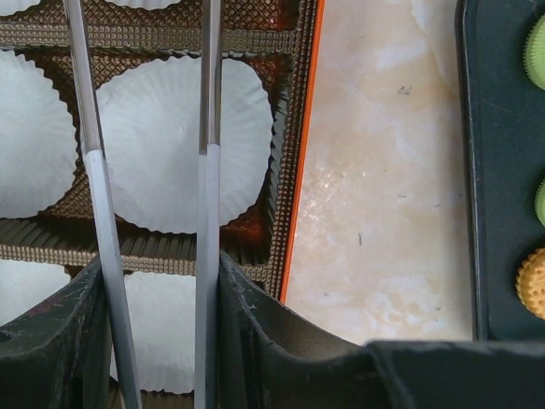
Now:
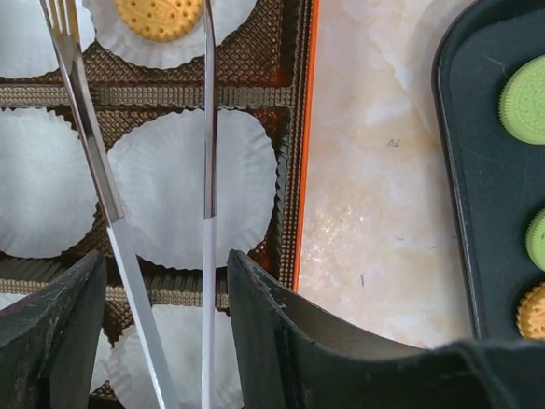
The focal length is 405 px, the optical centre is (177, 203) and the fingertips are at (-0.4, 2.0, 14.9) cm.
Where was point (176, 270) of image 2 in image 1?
[161, 233]
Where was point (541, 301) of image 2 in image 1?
out of view
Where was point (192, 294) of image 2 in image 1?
[176, 262]
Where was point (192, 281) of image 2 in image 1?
[177, 244]
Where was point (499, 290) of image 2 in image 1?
[502, 252]
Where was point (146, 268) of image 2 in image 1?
[128, 230]
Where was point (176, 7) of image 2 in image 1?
out of view
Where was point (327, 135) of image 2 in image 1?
[332, 81]
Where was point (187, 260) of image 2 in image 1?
[173, 222]
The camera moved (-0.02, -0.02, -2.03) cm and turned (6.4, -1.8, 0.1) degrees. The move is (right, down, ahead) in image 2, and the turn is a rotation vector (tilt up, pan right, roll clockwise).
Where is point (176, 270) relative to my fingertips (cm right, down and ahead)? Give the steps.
Same point in image 1: (161, 233)
Lens distortion: small
Without the rotation = (161, 233) rotated by (-6.4, 1.8, -0.1) degrees = (174, 279)
Disparity in y = 279 − 270 = 9 px, too small to triangulate
Depth by eye ≈ 24.5 cm
Right of the camera = (x − centre x) × depth ÷ focal length = (176 − 177) × 24.5 ÷ 405 = -0.1 cm
Down from the camera = (y − centre y) × depth ÷ focal length = (270 − 203) × 24.5 ÷ 405 = 4.1 cm
Offset = (right, down, depth) − fingertips = (-0.1, 4.1, 24.5) − (-0.4, 2.0, 14.9) = (0.3, 2.1, 9.6) cm
Between the fingers? no
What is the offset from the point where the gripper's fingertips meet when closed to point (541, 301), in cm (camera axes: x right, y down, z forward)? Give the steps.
Same point in image 1: out of view, so can't triangulate
Depth by eye ≈ 22.1 cm
Right of the camera ≈ 20.2 cm
Down from the camera ≈ 5.4 cm
Offset = (right, down, depth) − fingertips = (20.2, 5.4, 22.1) − (-0.4, 2.0, 14.9) = (20.6, 3.4, 7.2) cm
Between the fingers? no
